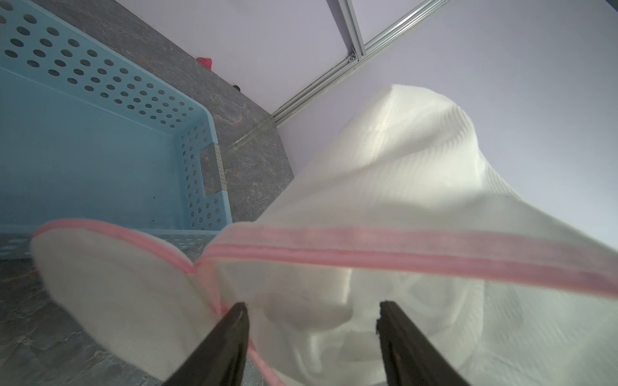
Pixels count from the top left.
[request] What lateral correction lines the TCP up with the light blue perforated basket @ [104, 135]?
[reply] 10.7 in left
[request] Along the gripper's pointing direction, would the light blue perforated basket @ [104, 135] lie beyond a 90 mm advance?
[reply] yes
